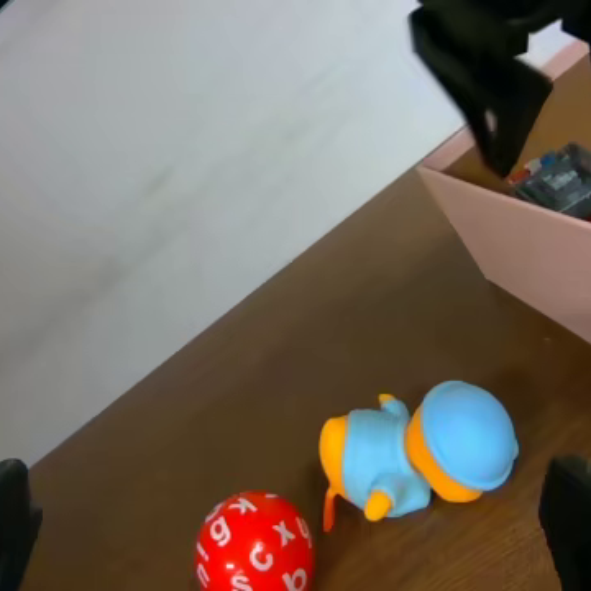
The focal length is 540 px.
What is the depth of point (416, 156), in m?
0.614
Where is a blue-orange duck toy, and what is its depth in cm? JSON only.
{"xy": [396, 453], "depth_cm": 27.7}
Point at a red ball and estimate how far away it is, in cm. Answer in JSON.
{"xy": [253, 557], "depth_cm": 26.1}
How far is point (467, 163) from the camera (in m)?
0.328
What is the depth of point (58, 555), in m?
0.488
